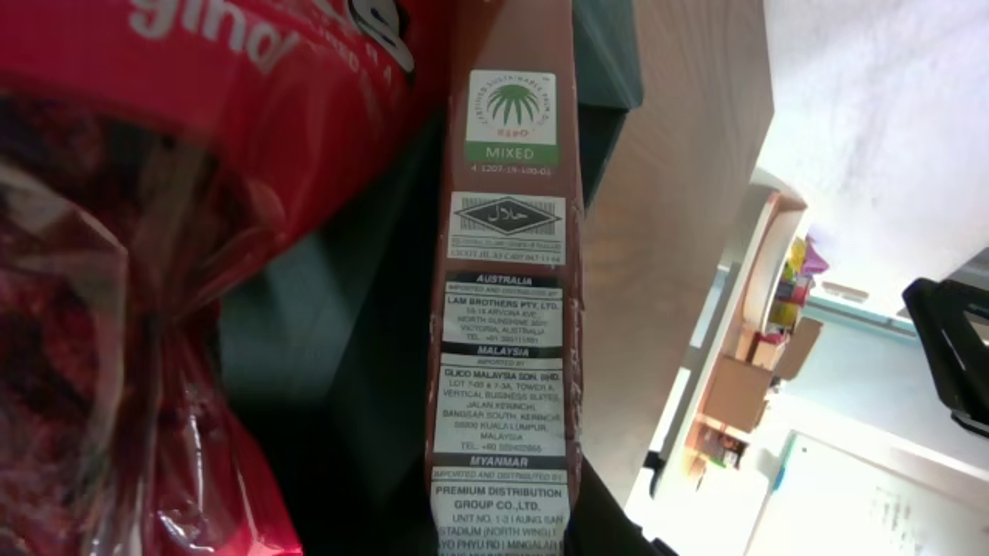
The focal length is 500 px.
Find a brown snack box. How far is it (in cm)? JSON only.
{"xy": [502, 411], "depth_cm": 7.0}
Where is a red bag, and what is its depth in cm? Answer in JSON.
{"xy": [207, 116], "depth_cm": 6.0}
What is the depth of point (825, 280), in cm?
159.3
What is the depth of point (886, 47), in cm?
56.0
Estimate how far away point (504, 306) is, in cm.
7.4
